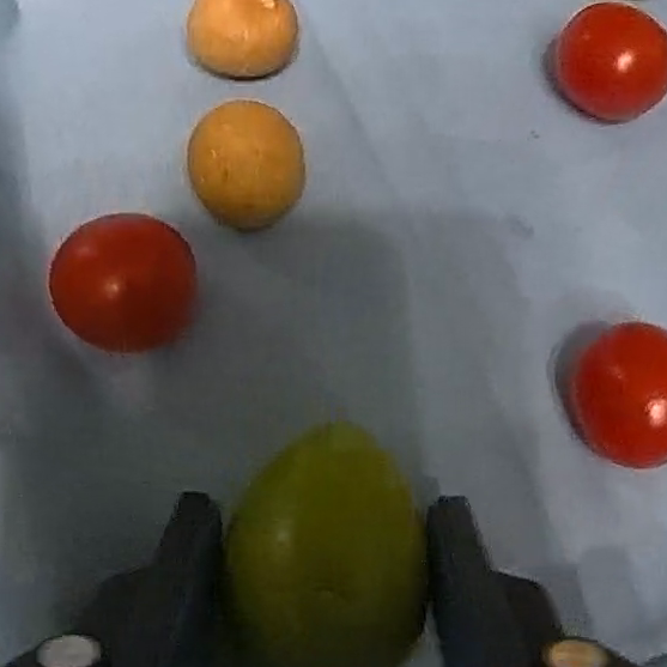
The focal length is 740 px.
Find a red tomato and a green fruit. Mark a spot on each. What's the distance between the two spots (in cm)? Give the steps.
Red tomato: at (121, 271), depth ≈ 12.9 cm
Green fruit: at (327, 531), depth ≈ 10.2 cm
Gap across the image ≈ 5.4 cm
Depth gap = 12.9 - 10.2 = 2.7 cm
Straight-line distance = √(gap across the image² + depth gap²) = √(5.4² + 2.7²) = 6.0 cm
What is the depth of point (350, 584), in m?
0.10
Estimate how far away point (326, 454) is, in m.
0.11
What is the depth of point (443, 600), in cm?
9.9
